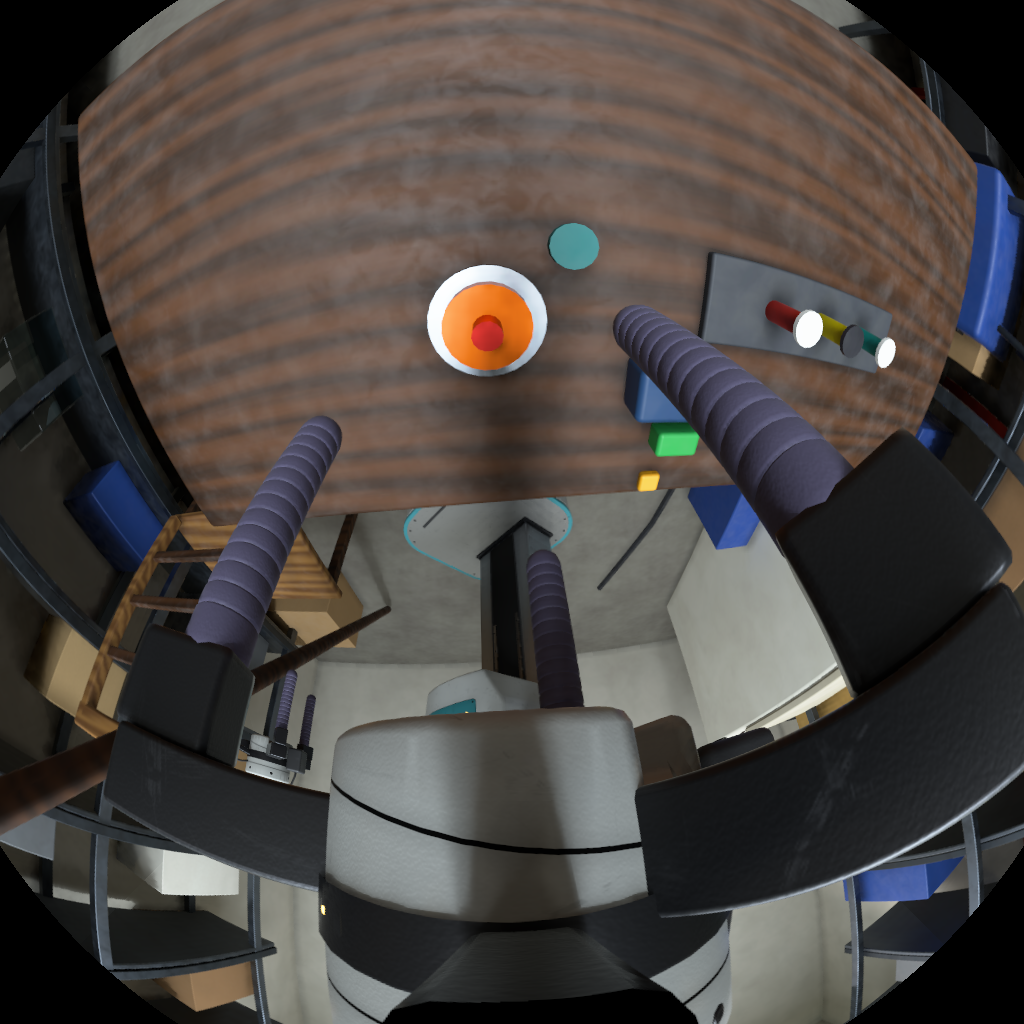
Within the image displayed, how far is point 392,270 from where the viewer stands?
0.273 metres

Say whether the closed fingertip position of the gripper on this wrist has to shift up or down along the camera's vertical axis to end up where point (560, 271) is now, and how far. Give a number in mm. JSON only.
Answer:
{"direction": "up", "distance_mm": 195}

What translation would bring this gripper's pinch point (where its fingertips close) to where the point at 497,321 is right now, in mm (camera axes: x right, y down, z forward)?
(-6, -131, 135)

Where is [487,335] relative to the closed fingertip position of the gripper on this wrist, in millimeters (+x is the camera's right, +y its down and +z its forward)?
(-14, -115, 131)

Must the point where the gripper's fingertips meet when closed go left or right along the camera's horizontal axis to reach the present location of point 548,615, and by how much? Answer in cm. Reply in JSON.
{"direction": "right", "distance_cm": 2.1}

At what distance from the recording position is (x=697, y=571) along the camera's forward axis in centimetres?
178.8

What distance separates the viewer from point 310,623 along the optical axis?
1.632 meters

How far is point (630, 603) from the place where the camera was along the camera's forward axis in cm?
217.1

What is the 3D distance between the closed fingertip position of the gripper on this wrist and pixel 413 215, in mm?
265

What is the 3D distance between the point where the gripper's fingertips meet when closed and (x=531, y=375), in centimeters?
25.0

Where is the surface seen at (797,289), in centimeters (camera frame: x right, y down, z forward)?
(31.4, -24.5, 26.6)

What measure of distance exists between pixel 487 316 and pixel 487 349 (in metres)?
0.031

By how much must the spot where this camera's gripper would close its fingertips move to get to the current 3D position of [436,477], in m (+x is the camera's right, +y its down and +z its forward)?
(-0.087, -0.017, 0.304)

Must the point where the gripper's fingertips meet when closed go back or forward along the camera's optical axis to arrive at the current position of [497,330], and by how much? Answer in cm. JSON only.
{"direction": "forward", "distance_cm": 12.9}

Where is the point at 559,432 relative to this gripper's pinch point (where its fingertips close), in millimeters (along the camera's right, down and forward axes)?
(59, -65, 270)

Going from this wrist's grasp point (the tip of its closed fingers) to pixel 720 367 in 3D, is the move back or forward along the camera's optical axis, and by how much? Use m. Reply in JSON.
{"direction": "back", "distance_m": 0.081}

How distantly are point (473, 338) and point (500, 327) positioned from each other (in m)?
0.023

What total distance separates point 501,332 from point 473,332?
22 millimetres

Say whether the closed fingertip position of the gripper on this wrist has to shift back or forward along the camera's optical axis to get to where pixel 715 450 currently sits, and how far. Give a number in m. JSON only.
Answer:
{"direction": "back", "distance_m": 0.082}

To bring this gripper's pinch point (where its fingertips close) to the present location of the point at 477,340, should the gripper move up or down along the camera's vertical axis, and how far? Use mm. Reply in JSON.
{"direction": "up", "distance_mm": 112}
